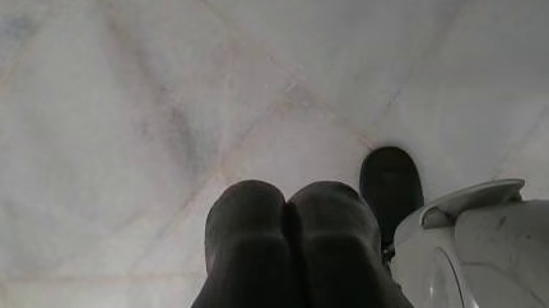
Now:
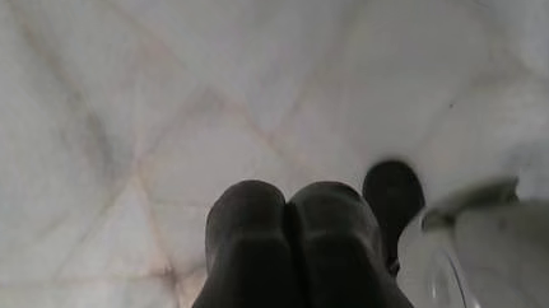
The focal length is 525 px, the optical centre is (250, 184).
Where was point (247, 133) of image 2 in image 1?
[337, 131]
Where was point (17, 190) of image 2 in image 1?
[95, 183]
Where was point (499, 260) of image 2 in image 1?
moved
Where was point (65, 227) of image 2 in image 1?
[143, 221]
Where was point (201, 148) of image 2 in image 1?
[289, 145]
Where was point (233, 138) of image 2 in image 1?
[322, 135]
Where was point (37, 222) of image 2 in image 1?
[115, 215]
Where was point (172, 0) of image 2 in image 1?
out of view
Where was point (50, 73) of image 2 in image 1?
[135, 65]
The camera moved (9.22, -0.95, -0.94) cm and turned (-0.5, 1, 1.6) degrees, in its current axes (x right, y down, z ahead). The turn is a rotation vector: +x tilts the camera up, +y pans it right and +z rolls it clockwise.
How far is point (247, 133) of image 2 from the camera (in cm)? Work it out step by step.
Same point in image 1: (337, 131)
Lens distortion: small
Corrected for the turn = (337, 131) rotated by (0.5, -1, -1.6) degrees = (326, 124)
Parallax in x = 326 - 247 = 79 px
Pixels from centre = 326 - 250 = 76 px
Depth = (focal length * move right - pixels from centre * move ahead) / parallax = (525 * 9.22 - 76 * (-0.94)) / 79 = (4840.5 - (-71.44)) / 79 = 4911.94 / 79 = 62.2 cm
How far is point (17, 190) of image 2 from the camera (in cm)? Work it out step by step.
Same point in image 1: (95, 183)
Lens distortion: small
Corrected for the turn = (95, 183) rotated by (0.5, -1, -1.6) degrees = (85, 183)
Parallax in x = 85 - 17 = 68 px
Pixels from centre = 85 - 250 = -165 px
Depth = (focal length * move right - pixels from centre * move ahead) / parallax = (525 * 9.22 - (-165) * (-0.94)) / 68 = (4840.5 - 155.1) / 68 = 4685.4 / 68 = 68.9 cm
